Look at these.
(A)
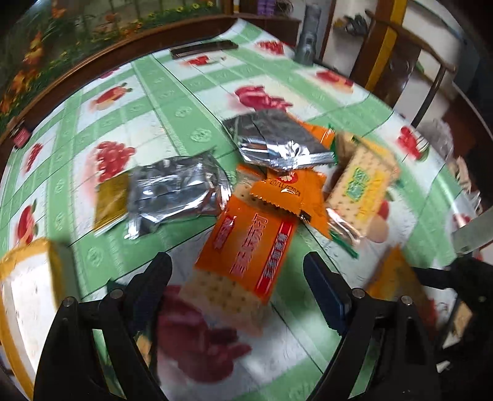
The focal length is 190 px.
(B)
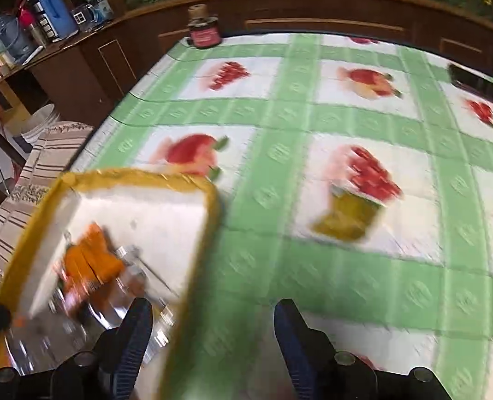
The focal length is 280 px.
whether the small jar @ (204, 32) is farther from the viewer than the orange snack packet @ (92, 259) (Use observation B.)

Yes.

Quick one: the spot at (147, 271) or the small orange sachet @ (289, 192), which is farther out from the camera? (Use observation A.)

The small orange sachet @ (289, 192).

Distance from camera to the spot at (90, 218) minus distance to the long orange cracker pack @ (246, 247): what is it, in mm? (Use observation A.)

27 mm.

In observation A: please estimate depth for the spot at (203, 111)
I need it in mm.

219 mm.

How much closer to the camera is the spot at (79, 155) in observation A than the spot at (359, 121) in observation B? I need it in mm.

115 mm.

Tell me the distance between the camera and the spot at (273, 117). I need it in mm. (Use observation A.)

158 mm.

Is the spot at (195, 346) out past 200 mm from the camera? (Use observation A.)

No.

